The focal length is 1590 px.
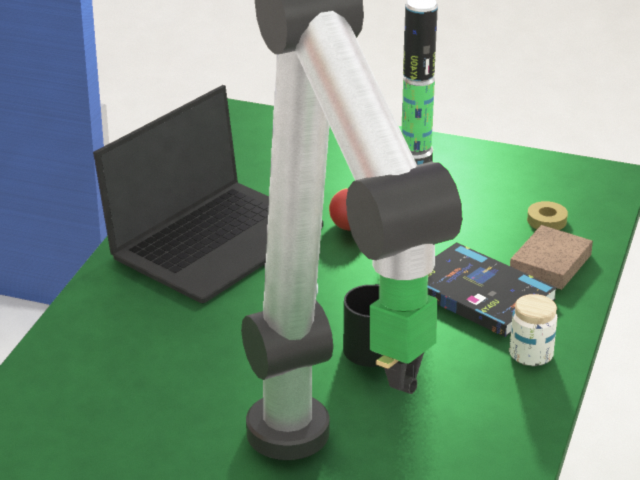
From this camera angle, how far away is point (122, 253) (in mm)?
2701

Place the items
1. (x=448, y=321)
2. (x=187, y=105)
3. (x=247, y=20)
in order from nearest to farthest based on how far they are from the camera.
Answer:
(x=448, y=321) → (x=187, y=105) → (x=247, y=20)

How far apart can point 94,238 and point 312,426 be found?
1.673 metres

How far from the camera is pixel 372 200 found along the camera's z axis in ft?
5.709

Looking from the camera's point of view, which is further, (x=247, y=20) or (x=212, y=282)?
(x=247, y=20)

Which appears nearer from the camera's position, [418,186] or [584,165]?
[418,186]

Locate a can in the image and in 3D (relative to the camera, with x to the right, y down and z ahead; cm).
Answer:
(418,114), at (16.5, -21.0, 265.9)

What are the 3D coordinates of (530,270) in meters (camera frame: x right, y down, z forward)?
(0.351, 0.051, 2.651)

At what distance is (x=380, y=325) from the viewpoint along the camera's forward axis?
1.837m

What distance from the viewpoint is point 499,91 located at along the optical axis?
4.998 m

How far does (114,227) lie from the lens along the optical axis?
268.4cm

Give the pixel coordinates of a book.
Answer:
(481, 287)

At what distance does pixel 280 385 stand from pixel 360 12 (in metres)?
0.604

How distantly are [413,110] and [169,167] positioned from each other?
0.438m

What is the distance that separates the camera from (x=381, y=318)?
1832 millimetres

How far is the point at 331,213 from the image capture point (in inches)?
108.85

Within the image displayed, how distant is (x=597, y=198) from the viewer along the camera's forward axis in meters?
2.882

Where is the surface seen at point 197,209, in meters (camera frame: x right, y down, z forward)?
(-0.218, -0.054, 2.821)

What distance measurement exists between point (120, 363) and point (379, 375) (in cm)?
40.2
